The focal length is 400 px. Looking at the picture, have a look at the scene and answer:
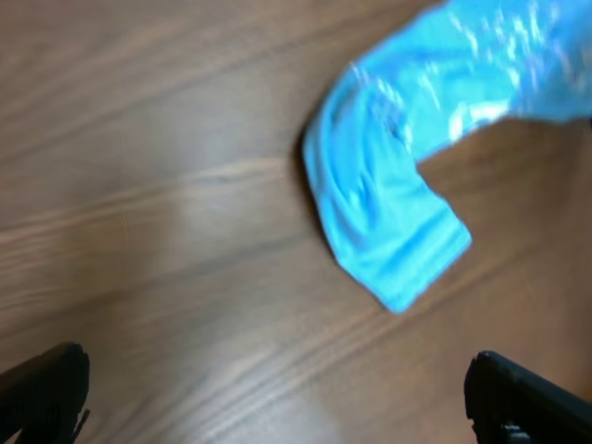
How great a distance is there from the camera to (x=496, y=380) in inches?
3.34

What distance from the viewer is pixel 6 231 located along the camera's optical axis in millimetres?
287

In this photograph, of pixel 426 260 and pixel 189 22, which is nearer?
pixel 189 22

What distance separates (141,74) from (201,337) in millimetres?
218

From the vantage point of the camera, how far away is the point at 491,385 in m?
0.086

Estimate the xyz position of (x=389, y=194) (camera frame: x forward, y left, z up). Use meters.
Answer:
(0.354, -0.081, 0.024)

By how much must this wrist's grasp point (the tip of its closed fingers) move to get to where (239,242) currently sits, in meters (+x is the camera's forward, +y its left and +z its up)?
(0.244, 0.043, 0.017)

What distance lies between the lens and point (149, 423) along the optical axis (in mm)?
324

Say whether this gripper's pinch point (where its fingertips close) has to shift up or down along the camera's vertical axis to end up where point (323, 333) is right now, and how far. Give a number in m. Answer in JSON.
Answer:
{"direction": "down", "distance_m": 0.068}

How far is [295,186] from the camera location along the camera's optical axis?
0.351 metres

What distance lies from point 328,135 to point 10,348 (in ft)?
0.972

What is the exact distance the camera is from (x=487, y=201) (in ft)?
1.347

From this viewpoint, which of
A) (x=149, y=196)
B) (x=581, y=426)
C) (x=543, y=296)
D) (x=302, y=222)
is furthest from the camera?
(x=543, y=296)

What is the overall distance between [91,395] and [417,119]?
0.352 metres

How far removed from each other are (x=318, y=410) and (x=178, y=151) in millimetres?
263

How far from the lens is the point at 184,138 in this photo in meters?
0.321

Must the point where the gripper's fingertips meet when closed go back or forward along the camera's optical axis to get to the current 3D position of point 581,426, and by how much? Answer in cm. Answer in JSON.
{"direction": "back", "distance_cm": 3.2}

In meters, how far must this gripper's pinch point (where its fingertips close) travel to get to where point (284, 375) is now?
0.281

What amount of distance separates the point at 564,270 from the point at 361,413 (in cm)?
27.1

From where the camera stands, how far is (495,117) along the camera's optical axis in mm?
381

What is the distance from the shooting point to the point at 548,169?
0.431 metres

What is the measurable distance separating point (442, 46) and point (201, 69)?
21.4 cm

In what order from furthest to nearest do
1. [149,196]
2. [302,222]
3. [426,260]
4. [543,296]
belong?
[543,296], [426,260], [302,222], [149,196]

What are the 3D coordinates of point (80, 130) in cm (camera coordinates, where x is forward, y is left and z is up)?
(29.8, 16.5, 7.0)

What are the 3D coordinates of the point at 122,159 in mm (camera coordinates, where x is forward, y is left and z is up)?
(308, 136, 49)

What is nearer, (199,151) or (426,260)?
(199,151)
